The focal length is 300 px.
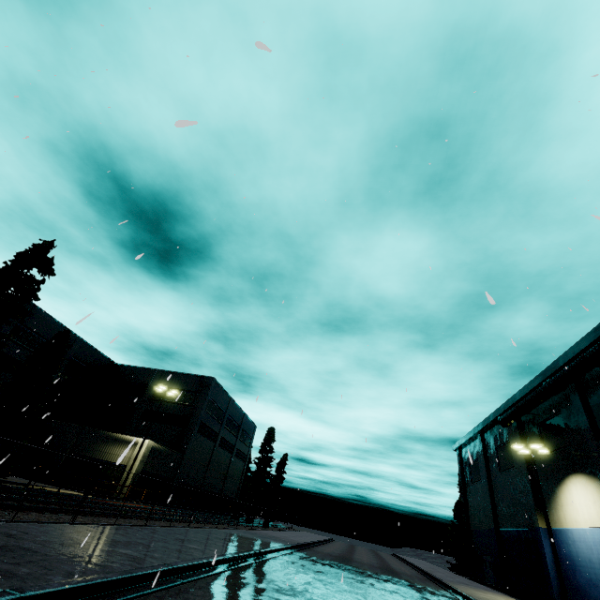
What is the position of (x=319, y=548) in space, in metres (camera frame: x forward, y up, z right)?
(30.53, -25.33, 1.96)

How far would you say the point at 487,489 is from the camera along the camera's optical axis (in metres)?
35.5

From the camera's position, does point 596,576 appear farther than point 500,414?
No

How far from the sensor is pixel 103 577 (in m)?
6.14

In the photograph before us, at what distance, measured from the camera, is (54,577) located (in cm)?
561

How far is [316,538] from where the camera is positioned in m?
43.3

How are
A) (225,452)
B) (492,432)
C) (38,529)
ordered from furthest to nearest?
(225,452) → (492,432) → (38,529)

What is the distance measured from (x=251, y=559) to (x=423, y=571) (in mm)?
26144

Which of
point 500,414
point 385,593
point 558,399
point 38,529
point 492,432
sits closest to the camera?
point 38,529

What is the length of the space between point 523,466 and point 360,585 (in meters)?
22.9

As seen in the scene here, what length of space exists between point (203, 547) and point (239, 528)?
19.7 meters

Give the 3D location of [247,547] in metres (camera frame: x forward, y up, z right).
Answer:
(16.08, -13.29, -2.79)

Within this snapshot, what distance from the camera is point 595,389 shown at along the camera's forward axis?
69.2ft

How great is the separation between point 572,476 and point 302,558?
68.8 feet

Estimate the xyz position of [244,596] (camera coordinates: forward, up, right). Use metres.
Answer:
(8.34, -8.25, -1.55)

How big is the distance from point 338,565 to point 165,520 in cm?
1199

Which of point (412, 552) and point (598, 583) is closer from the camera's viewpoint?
point (598, 583)

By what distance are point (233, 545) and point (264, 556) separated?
1817mm

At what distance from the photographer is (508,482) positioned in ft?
105

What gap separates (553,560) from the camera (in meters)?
24.0

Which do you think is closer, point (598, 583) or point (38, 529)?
point (38, 529)

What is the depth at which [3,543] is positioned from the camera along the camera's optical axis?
6.95 metres

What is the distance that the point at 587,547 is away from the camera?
20.8 m
